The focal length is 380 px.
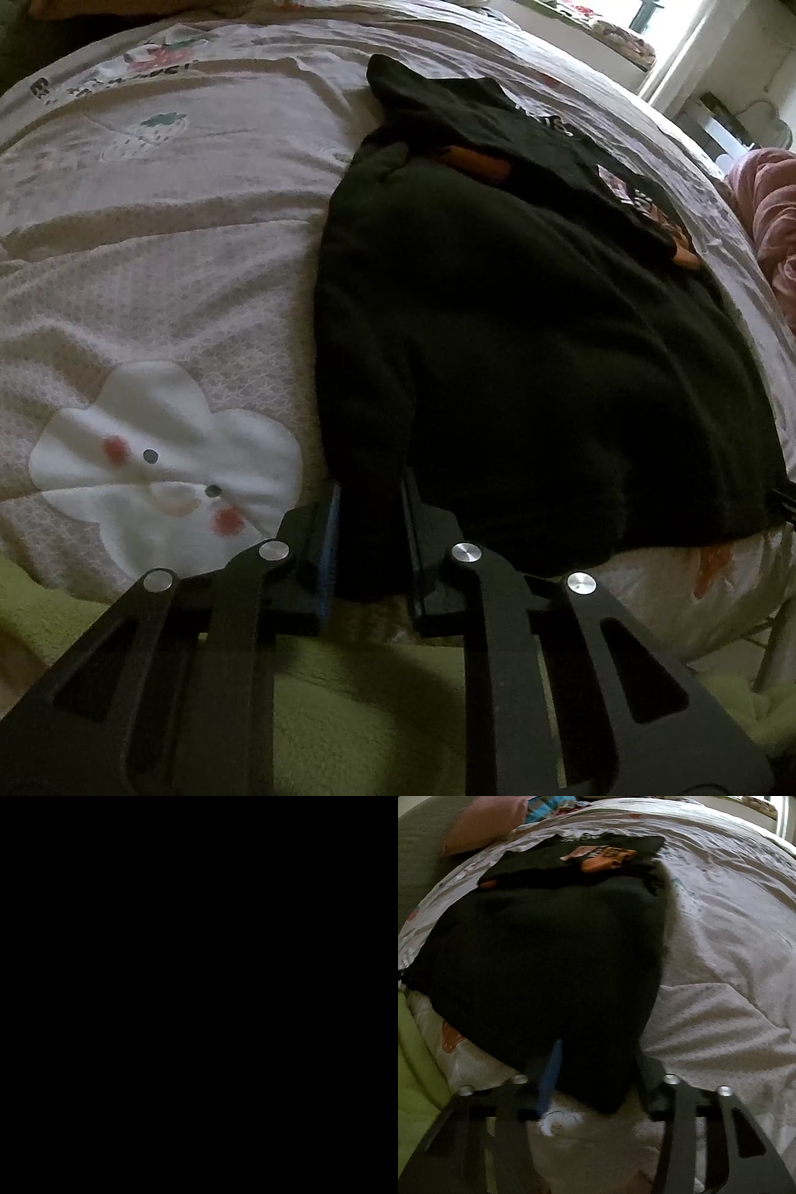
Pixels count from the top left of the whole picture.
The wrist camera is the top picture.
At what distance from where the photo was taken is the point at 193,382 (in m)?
0.114

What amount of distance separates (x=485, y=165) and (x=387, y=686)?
0.936 feet

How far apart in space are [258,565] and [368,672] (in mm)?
57

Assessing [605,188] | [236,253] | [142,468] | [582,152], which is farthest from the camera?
[582,152]

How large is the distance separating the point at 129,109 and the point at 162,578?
346mm

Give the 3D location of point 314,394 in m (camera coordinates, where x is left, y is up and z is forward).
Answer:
(0.029, 0.001, 0.128)

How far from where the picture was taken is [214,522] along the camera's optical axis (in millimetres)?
102

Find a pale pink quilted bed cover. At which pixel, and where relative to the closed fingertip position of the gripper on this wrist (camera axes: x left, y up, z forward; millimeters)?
(134,257), offset (100, 93, -7)

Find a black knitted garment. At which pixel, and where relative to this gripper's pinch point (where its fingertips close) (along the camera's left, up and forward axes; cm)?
[521,342], offset (-6.3, 5.5, 2.2)

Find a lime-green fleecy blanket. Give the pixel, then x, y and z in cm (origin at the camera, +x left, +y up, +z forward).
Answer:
(356,693), at (1.0, -8.8, 8.7)

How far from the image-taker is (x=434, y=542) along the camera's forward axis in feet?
0.276

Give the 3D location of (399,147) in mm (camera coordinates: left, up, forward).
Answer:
(-4, 153, 195)

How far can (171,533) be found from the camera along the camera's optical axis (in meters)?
0.095

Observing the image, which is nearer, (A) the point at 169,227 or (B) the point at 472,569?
(B) the point at 472,569

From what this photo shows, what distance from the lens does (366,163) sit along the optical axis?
175 mm

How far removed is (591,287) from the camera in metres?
0.170

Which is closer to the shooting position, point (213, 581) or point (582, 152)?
point (213, 581)

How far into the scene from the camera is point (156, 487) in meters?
0.097

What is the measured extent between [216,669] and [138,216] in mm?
180

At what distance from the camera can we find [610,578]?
131 mm
